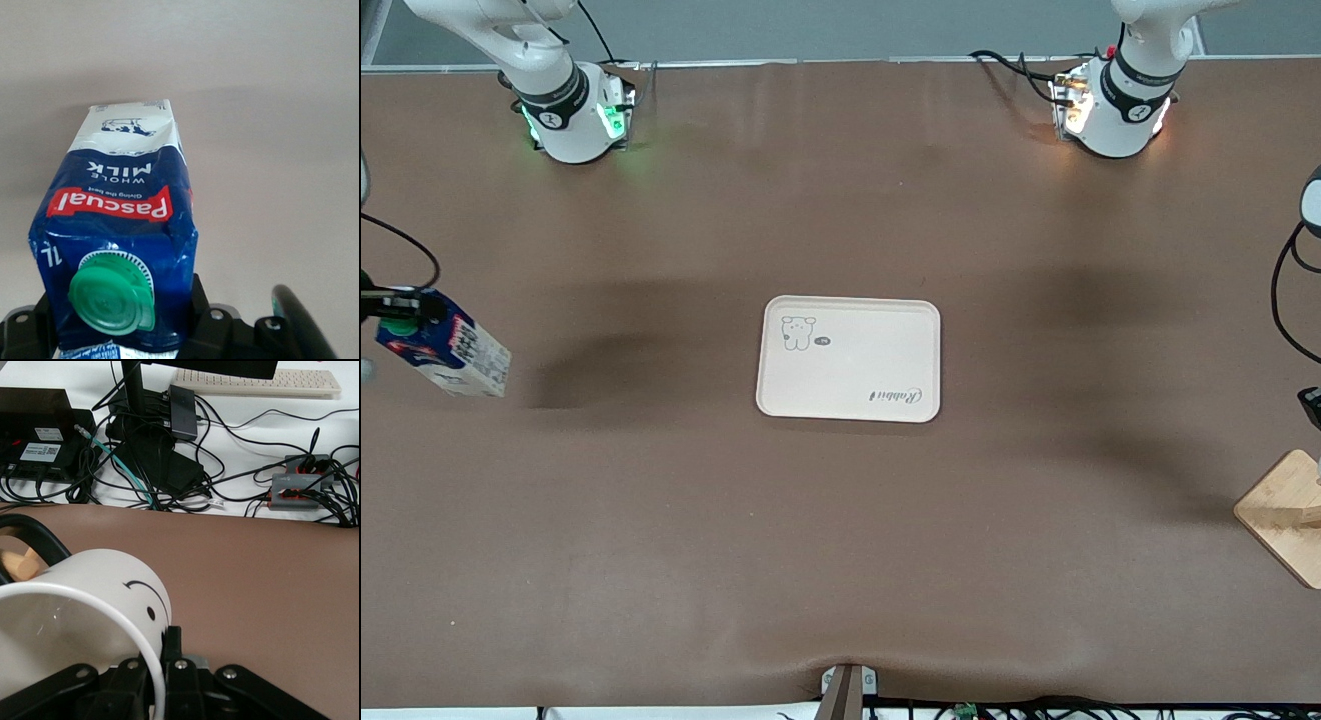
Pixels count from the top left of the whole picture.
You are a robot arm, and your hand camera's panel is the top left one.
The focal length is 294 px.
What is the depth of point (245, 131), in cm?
42.3
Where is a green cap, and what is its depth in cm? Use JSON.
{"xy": [112, 299], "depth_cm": 10.8}
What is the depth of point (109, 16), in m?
0.357
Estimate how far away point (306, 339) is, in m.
0.090
